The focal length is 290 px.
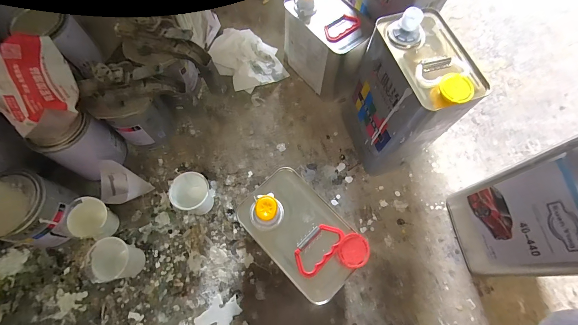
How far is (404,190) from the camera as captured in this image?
1.956ft

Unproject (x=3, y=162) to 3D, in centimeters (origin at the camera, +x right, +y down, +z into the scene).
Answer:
(-49.1, 0.0, 49.2)

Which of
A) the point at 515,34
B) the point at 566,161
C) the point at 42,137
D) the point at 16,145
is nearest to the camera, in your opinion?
the point at 566,161

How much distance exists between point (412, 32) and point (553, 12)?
0.69 m

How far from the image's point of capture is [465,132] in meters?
0.65

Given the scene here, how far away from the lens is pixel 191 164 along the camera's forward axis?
1.992 ft

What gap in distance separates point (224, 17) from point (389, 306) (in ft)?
2.55

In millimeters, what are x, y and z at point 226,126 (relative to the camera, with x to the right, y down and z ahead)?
(-138, -80, 638)

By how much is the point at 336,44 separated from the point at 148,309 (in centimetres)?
59.4

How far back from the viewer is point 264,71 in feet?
2.23

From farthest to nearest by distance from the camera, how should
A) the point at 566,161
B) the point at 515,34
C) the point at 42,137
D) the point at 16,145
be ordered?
the point at 515,34, the point at 16,145, the point at 42,137, the point at 566,161

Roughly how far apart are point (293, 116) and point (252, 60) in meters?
0.17

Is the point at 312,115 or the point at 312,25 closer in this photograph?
the point at 312,25

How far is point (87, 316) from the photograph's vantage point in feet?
1.63

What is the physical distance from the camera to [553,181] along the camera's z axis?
0.36 m

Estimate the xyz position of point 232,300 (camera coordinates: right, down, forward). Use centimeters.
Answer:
(-10.1, 24.6, 51.2)

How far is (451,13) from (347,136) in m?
0.55

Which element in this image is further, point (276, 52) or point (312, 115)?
point (276, 52)

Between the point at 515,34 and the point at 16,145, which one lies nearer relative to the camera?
the point at 16,145

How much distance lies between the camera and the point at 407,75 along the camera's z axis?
38.7 cm

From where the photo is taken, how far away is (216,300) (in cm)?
51.1

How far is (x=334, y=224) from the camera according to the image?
1.365 ft

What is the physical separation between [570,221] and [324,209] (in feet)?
0.98
